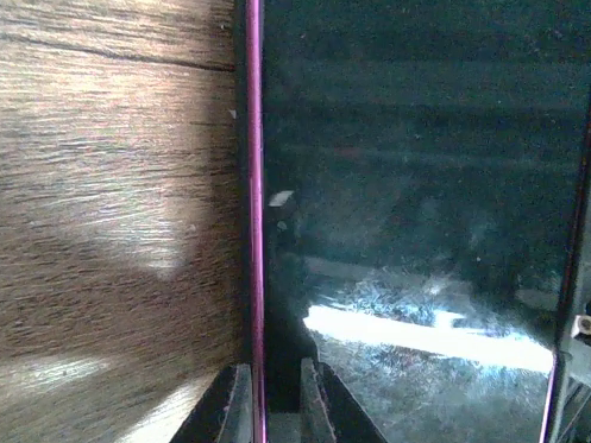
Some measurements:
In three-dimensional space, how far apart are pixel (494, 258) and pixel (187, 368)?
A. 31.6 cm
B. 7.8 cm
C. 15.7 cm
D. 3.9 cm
B. 7.8 cm
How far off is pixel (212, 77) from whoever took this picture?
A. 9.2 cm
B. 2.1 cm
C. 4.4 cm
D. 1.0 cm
A. 9.2 cm
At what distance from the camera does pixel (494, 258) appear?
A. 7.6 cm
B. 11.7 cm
B. 11.7 cm
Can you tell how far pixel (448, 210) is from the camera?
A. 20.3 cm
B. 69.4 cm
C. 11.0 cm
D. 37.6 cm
C. 11.0 cm
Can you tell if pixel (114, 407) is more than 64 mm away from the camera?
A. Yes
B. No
A. Yes
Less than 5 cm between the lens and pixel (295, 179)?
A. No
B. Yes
A. No
